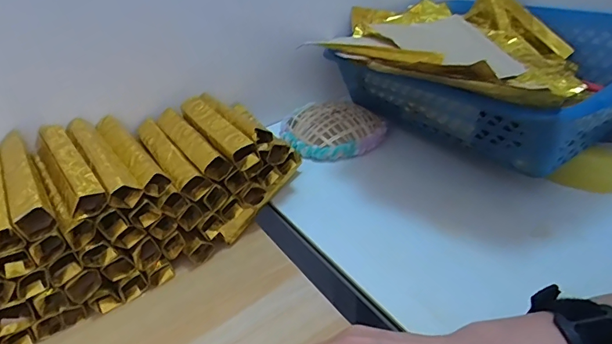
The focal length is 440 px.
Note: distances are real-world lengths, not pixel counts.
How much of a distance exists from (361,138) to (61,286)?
0.329 metres

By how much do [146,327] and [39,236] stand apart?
0.344 feet

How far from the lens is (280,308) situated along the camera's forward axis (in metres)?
0.358

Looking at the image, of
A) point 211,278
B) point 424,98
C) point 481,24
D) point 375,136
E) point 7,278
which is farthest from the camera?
point 481,24

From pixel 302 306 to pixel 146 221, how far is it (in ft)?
0.482

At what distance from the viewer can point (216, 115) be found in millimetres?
435

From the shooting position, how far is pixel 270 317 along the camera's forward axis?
1.147 feet

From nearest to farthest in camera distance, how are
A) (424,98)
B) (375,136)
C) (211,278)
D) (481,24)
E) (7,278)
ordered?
(7,278)
(211,278)
(424,98)
(375,136)
(481,24)

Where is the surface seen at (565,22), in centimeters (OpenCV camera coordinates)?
(29.9, -17.2, 50.9)

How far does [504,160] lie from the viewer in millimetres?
409

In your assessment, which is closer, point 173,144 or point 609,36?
point 173,144

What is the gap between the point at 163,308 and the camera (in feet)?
1.170

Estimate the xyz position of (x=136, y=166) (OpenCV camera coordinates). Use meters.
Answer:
(-0.142, -0.004, 0.367)

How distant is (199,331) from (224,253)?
0.281 feet

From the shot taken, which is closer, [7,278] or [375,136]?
[7,278]

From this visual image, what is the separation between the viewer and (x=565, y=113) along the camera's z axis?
1.092 ft

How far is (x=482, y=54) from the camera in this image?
0.557m

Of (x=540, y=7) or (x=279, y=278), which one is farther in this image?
(x=540, y=7)

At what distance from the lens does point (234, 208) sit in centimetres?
41.5

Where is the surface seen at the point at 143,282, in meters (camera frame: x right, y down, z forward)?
(-0.140, 0.095, 0.379)

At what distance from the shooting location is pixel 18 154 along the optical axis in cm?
36.7

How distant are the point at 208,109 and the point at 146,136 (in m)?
0.068

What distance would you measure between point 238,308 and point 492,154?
10.59 inches
